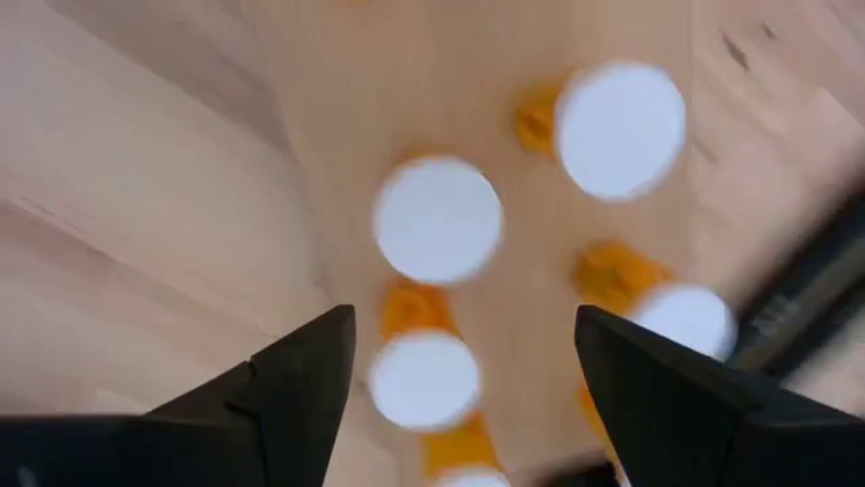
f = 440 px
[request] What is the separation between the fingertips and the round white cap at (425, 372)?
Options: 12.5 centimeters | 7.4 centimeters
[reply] 7.4 centimeters
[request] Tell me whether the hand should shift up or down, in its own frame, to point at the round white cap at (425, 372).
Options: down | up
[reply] down
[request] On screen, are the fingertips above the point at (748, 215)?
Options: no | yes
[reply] no
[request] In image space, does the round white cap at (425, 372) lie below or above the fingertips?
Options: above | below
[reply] below
